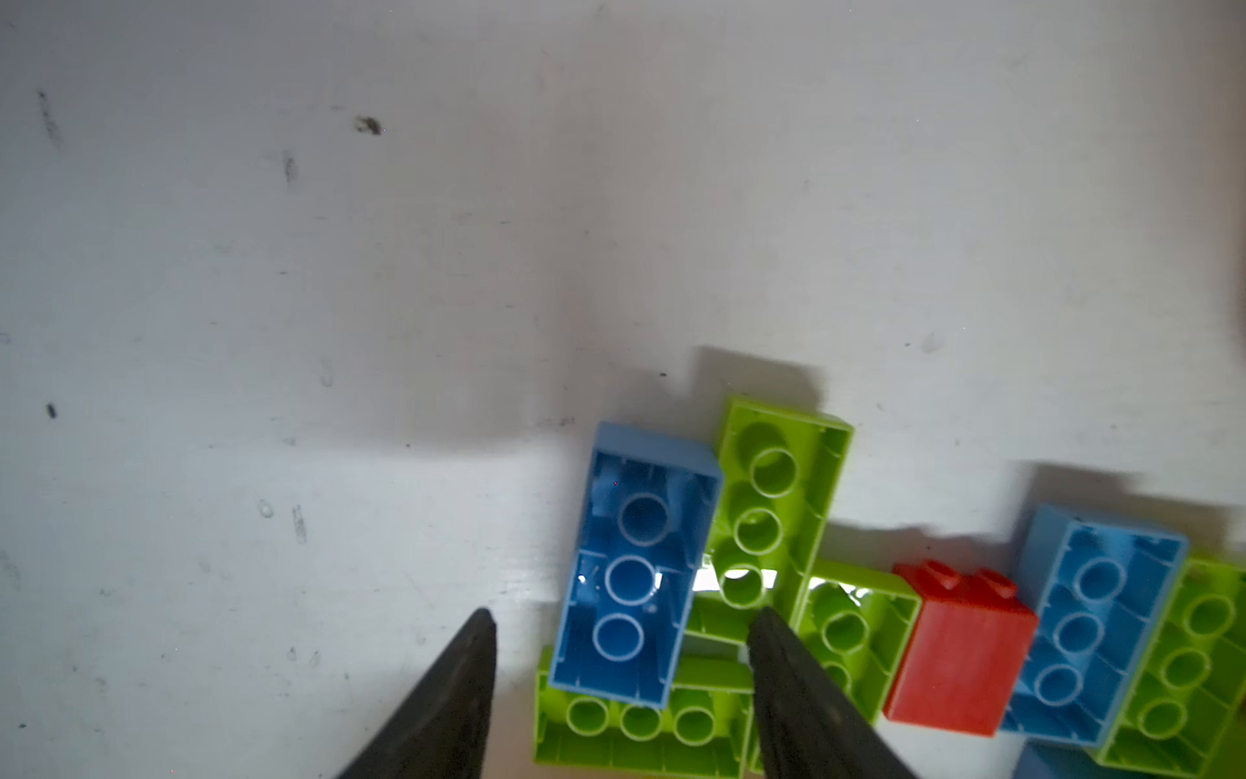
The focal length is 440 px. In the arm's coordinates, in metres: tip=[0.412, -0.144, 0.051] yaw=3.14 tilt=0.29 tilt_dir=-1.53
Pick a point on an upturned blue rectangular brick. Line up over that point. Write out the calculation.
Upturned blue rectangular brick: at (637, 560)
Going straight down, the gripper lands at: (618, 582)
Offset right in the image ≈ 0.005 m
Offset up in the image ≈ 0.004 m
Image right, in the arm's axes = (cos(yaw), sin(yaw)) = (cos(3.14), sin(3.14)) = (-1.000, 0.002)
Image up, in the arm's axes = (-sin(yaw), cos(yaw)) = (-0.002, -1.000)
Move = offset right × image right + offset up × image up = 0.005 × (-1.000, 0.002) + 0.004 × (-0.002, -1.000) = (-0.005, -0.004) m
Target = tip + move = (0.412, -0.144) + (-0.005, -0.004) = (0.407, -0.148) m
Length of the move = √((-0.005)² + (-0.004)²) = 0.006 m
Lined up before the move (within 0.02 m)? 0.006 < 0.02, so yes
